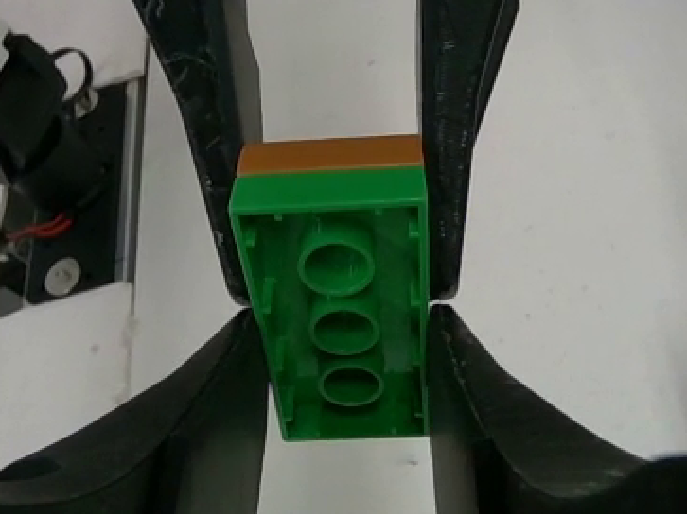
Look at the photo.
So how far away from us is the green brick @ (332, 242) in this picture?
122 mm
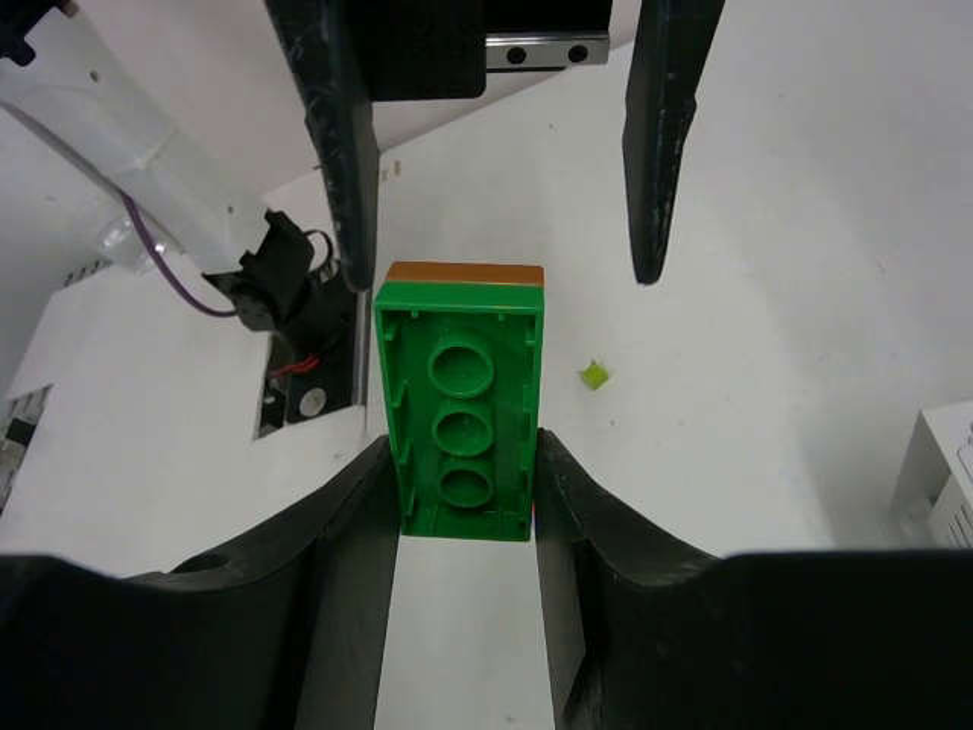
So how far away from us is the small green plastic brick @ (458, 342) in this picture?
115 mm
